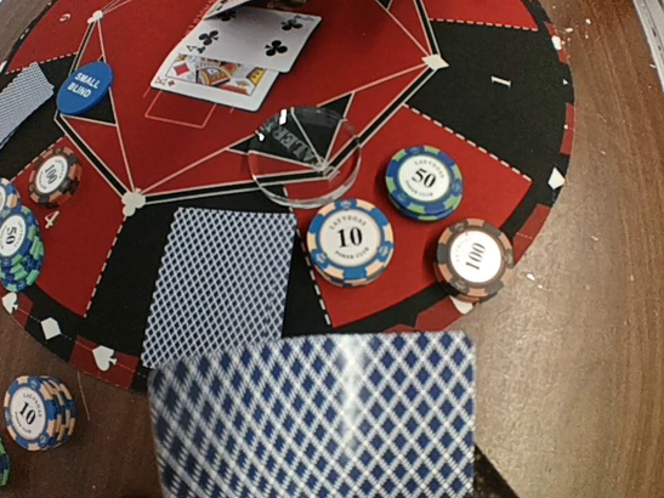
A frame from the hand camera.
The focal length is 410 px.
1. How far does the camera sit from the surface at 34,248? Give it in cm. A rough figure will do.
Depth: 20 cm.
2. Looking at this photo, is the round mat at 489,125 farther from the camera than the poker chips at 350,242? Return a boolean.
True
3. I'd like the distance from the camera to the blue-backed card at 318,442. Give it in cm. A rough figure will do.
I'd say 6 cm.
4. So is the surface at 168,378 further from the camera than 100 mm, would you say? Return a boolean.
False
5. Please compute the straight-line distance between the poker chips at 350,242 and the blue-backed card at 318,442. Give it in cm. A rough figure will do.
Just about 14 cm.
